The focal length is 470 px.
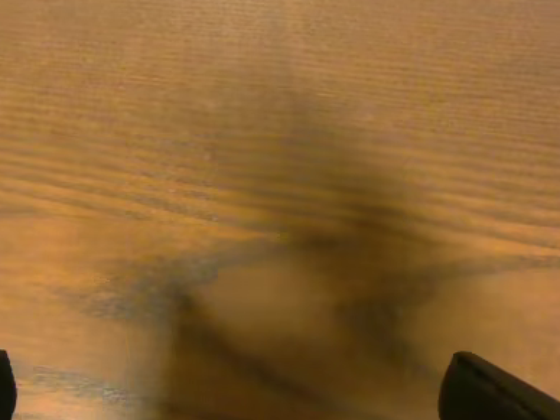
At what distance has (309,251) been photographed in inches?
8.17

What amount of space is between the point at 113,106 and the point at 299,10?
4.59 inches

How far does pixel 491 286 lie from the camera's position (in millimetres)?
208

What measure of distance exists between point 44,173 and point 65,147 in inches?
0.66

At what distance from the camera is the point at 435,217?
21.9 cm

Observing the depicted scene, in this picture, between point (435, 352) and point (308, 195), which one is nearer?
point (435, 352)

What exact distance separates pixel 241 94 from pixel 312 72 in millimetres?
39

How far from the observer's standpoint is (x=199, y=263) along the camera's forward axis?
20.1 cm

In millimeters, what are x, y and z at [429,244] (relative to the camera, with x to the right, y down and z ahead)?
(64, 15, 214)

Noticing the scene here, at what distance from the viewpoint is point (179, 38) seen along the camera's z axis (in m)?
0.251

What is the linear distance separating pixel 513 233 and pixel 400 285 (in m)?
0.057

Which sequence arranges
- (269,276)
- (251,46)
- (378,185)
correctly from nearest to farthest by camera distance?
(269,276) < (378,185) < (251,46)

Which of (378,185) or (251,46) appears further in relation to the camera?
(251,46)

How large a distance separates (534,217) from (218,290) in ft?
0.473

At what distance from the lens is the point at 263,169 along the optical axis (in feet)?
0.729

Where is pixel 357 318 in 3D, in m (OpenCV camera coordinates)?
(0.031, 0.044, 0.198)

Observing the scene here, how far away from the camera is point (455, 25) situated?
0.267 meters

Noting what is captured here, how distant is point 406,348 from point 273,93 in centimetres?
13.5

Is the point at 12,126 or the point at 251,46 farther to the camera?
the point at 251,46

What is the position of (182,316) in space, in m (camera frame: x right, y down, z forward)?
(-0.041, 0.044, 0.191)

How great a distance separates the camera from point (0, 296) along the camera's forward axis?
18.7cm

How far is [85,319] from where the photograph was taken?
0.187m

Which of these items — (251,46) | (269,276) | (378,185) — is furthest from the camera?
(251,46)
